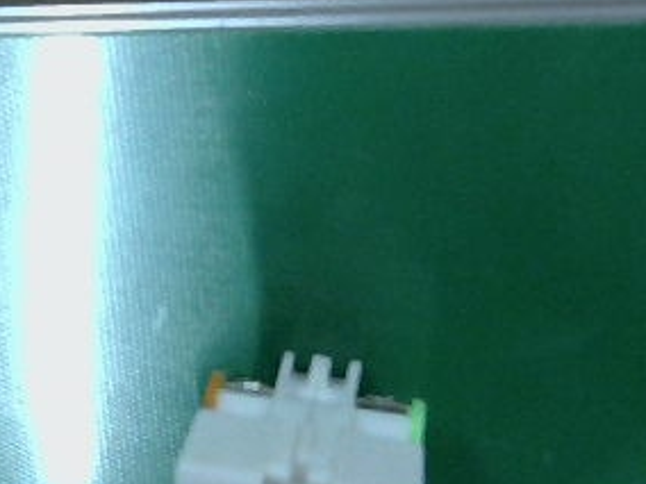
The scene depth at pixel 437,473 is 165 mm.
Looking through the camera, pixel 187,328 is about 162 mm away.
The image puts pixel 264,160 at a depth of 150 mm.
